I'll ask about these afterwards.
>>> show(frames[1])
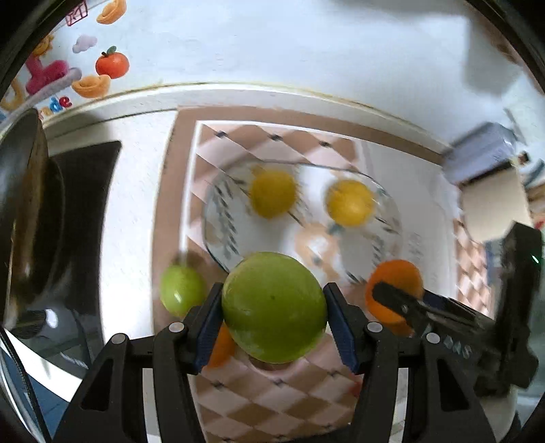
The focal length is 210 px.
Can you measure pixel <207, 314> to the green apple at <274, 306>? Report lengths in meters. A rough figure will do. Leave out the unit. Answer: 0.03
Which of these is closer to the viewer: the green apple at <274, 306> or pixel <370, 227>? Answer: green apple at <274, 306>
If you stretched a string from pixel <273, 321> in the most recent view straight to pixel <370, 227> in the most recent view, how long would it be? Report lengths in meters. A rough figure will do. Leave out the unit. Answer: 0.27
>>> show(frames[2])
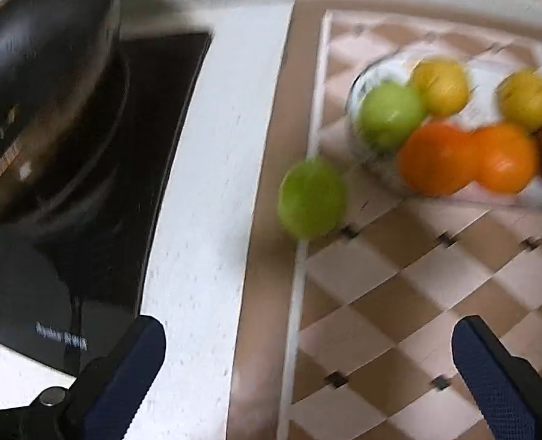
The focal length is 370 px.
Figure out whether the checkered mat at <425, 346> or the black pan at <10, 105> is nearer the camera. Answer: checkered mat
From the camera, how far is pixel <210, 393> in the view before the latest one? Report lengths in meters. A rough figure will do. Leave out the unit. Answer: 0.22
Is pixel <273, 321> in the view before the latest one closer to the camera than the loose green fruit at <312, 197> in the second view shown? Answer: Yes.
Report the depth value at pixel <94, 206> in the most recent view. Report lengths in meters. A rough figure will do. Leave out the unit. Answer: 0.35
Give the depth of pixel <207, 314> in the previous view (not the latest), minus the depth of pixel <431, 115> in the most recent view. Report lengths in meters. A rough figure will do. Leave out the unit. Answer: -0.21
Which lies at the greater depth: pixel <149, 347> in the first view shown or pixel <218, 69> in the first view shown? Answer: pixel <218, 69> in the first view shown
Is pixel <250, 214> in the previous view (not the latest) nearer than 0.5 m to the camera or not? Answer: Yes.
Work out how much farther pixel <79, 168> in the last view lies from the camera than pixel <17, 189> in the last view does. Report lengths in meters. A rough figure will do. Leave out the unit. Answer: 0.06
